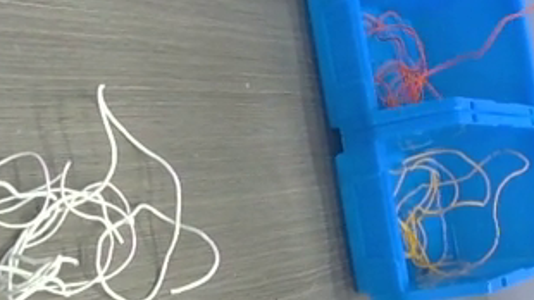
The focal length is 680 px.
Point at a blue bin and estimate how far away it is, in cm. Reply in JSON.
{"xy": [533, 250], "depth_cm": 68.5}
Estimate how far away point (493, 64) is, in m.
0.698
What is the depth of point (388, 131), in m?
0.561
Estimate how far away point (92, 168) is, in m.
0.432
